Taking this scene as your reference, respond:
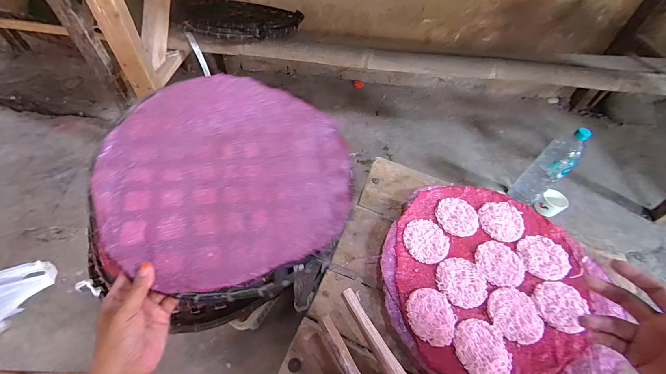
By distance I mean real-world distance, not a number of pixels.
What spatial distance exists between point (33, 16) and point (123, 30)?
0.82m

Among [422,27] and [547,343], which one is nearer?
[547,343]

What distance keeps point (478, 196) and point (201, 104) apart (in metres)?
0.54

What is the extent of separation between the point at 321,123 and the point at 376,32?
98.2 cm

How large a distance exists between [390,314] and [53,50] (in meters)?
1.97

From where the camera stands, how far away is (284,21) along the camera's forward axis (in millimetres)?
900

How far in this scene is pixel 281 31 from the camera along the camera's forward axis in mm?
849

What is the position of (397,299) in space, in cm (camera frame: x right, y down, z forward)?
(10.1, 17.5, 45.1)

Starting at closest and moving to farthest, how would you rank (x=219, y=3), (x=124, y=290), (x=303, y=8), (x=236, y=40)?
1. (x=124, y=290)
2. (x=236, y=40)
3. (x=219, y=3)
4. (x=303, y=8)

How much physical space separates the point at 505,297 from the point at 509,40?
1223 mm

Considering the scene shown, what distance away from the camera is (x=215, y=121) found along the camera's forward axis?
1.514 ft

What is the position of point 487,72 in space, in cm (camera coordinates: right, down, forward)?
(45.3, -33.6, 85.1)

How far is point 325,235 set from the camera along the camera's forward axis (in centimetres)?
40.4

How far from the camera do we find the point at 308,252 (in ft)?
1.27

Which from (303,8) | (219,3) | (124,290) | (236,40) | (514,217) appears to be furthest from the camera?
(303,8)

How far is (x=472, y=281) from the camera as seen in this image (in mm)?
478

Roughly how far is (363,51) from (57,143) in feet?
3.84

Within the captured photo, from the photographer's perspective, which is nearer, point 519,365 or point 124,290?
point 124,290

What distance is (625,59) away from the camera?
997 mm

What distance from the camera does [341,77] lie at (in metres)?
1.40

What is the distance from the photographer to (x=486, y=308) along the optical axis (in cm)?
45.8

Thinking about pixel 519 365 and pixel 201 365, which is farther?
pixel 201 365

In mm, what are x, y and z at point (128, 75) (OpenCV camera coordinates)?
(-512, -279, 724)
